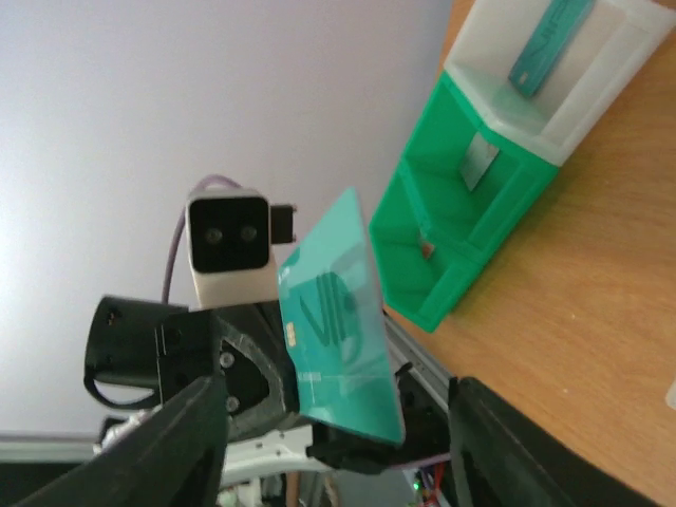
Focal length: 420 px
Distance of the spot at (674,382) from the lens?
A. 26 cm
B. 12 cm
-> A. 26 cm
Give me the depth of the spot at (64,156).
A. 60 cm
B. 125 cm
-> A. 60 cm
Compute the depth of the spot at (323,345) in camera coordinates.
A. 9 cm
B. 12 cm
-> B. 12 cm
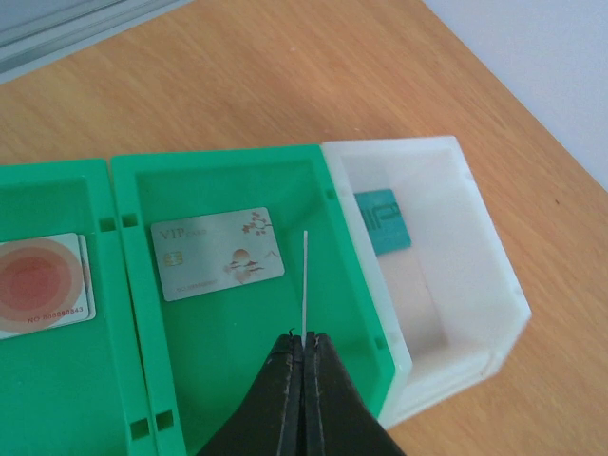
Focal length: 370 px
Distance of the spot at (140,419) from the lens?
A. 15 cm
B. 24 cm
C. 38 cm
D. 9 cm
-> A. 15 cm
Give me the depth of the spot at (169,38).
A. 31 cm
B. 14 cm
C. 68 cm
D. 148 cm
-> A. 31 cm
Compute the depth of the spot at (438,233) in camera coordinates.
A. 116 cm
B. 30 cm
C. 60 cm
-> B. 30 cm
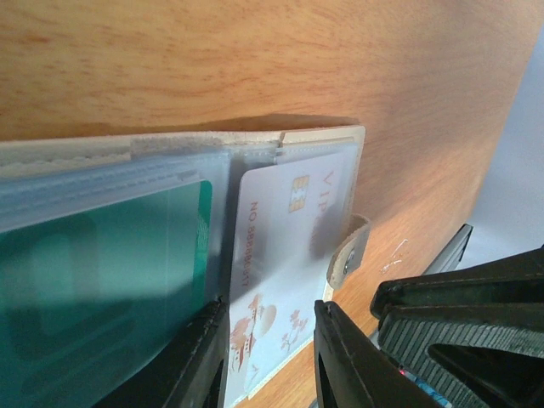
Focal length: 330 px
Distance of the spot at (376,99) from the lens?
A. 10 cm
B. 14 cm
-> B. 14 cm
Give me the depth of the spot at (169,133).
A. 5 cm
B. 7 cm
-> B. 7 cm
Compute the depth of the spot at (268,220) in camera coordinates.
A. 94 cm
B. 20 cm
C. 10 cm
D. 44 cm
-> C. 10 cm
